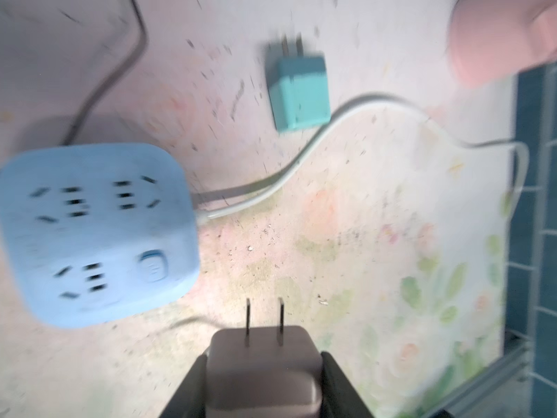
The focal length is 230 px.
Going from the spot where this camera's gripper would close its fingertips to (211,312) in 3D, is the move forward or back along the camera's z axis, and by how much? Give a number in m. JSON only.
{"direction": "forward", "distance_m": 0.098}

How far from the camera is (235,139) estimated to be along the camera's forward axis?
18.7cm

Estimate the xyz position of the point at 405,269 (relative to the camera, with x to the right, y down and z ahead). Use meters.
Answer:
(0.150, 0.068, 0.285)

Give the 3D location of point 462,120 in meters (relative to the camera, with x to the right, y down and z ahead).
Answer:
(0.217, -0.097, 0.300)

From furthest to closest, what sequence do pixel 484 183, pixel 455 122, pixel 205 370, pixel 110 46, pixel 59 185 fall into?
pixel 484 183
pixel 455 122
pixel 110 46
pixel 59 185
pixel 205 370

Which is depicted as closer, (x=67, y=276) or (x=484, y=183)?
(x=67, y=276)

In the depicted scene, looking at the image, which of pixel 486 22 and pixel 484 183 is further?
pixel 484 183

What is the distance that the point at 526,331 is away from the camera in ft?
1.400

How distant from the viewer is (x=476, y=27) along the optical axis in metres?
0.253

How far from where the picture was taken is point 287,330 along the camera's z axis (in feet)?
0.304

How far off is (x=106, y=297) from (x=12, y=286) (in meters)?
0.066

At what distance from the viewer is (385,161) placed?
25.6 cm

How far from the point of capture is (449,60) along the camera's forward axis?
0.916 ft

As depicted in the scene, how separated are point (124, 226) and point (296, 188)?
0.136m

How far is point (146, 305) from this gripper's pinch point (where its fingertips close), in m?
0.093

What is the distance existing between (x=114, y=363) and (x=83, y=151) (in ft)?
0.475

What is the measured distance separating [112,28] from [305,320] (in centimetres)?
26.4

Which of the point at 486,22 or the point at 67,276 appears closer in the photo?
the point at 67,276

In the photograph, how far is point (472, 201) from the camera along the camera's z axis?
326 mm

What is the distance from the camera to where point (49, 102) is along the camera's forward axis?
13.8cm

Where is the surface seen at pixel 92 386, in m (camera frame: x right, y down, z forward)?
(-0.139, 0.123, 0.157)

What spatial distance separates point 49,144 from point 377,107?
267 mm

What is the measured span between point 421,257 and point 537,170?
25.5cm

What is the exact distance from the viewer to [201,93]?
17.4 cm

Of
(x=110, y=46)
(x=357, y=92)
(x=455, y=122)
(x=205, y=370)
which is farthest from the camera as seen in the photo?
(x=455, y=122)

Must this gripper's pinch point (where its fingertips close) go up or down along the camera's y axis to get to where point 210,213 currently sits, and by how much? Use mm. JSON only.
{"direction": "up", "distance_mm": 52}

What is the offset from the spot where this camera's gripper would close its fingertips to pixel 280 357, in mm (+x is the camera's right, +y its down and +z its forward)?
(7, -9, -15)
